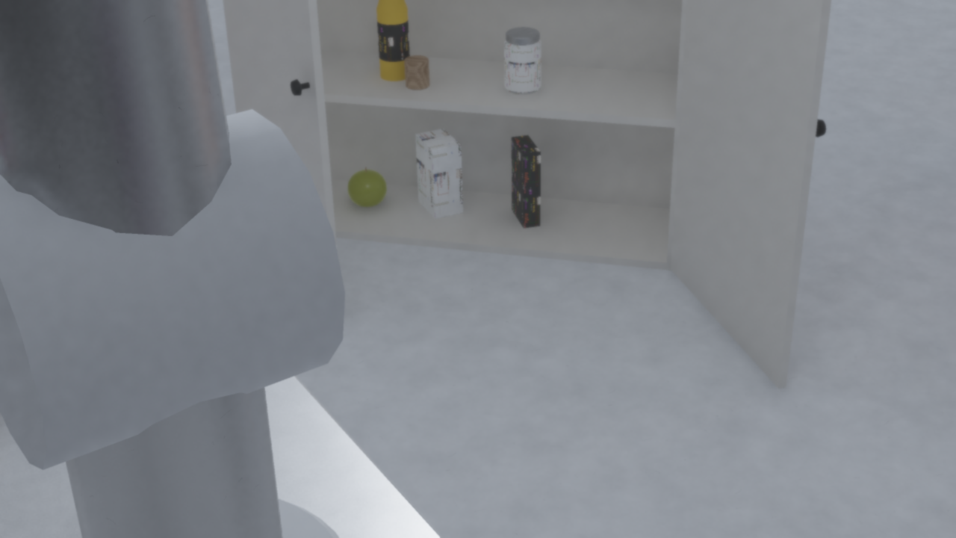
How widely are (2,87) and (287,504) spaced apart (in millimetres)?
231

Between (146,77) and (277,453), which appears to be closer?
(146,77)

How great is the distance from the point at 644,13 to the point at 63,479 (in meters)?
2.059

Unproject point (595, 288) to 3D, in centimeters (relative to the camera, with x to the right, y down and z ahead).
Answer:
(22.2, 3.6, 246.2)

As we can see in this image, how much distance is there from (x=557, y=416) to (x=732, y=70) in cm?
63.1

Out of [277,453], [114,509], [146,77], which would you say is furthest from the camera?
[277,453]

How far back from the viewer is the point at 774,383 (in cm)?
217.2

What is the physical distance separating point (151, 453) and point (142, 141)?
107mm

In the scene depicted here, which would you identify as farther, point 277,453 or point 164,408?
point 277,453

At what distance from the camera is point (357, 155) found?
281.8cm

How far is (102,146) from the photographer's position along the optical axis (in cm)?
37.6

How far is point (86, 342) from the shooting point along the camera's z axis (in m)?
0.380

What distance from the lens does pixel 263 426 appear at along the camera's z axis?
45.6 centimetres

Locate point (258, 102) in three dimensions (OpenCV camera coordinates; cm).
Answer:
(-40.5, -30.7, 241.7)

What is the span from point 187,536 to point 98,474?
0.036 metres

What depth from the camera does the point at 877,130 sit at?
307.2cm

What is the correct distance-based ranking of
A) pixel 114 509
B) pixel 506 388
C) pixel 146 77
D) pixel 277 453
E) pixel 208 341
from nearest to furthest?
pixel 146 77 → pixel 208 341 → pixel 114 509 → pixel 277 453 → pixel 506 388

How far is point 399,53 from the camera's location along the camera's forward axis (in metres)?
2.528

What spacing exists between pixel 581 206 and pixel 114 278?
7.758 feet

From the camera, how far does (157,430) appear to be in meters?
0.420

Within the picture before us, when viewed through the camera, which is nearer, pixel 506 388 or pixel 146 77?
pixel 146 77

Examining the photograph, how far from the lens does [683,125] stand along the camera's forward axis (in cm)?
234.9

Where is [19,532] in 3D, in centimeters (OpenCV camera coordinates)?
(-20.4, 11.7, 58.1)
